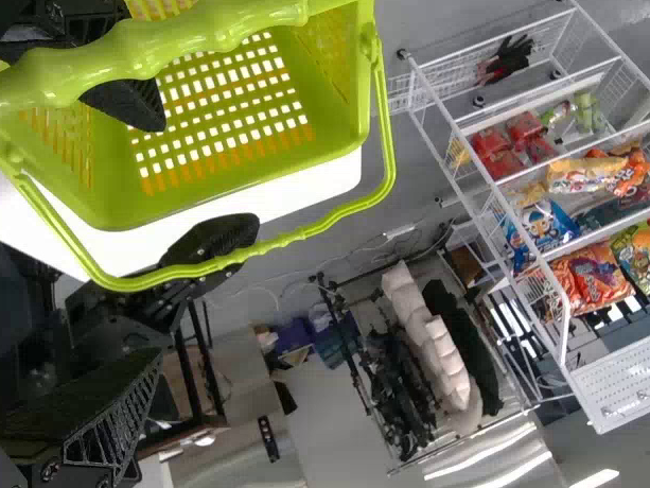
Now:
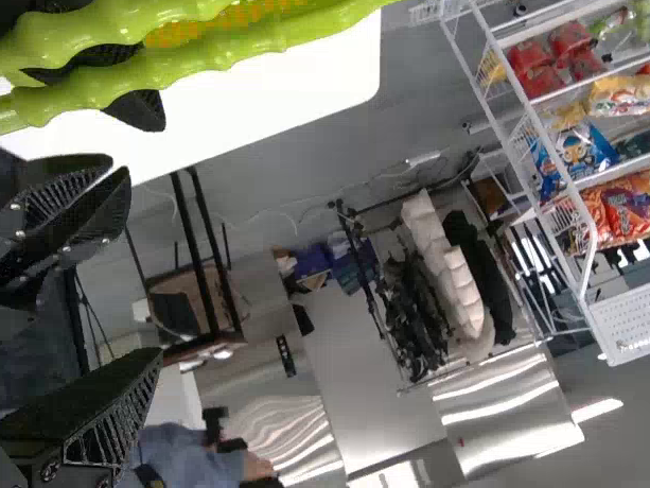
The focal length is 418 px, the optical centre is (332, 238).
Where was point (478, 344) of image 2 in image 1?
[467, 416]
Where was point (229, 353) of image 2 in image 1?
[212, 439]
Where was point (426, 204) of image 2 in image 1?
[405, 274]
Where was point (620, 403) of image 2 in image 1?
[616, 473]
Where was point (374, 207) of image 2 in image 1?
[355, 279]
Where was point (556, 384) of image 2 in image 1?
[549, 455]
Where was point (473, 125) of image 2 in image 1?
[445, 199]
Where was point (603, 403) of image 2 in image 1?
[599, 474]
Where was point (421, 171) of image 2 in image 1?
[398, 243]
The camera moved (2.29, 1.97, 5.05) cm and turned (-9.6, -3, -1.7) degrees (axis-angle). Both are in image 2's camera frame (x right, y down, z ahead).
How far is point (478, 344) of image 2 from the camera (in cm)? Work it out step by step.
Match in image 1: (467, 416)
Lens distortion: small
Without the rotation = (467, 416) rotated by (9.6, 3, 1.7) degrees = (479, 344)
Disparity in x = 479 - 478 = 1 px, too small to triangulate
Depth by eye ~ 307.1 cm
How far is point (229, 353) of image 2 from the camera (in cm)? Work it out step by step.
Match in image 1: (212, 439)
Lens distortion: small
Without the rotation = (212, 439) rotated by (9.6, 3, 1.7) degrees = (237, 354)
Disparity in x = 237 - 229 = 8 px, too small to triangulate
Depth by eye ~ 189.3 cm
